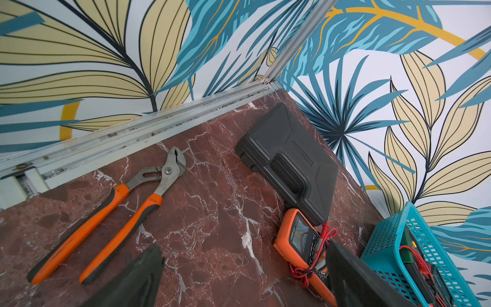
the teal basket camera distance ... 38.3 centimetres.
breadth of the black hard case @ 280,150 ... 22.6 centimetres.
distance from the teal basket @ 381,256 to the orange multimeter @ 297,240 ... 23.5 centimetres.
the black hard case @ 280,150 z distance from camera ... 35.8 centimetres.
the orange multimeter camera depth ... 30.6 centimetres.
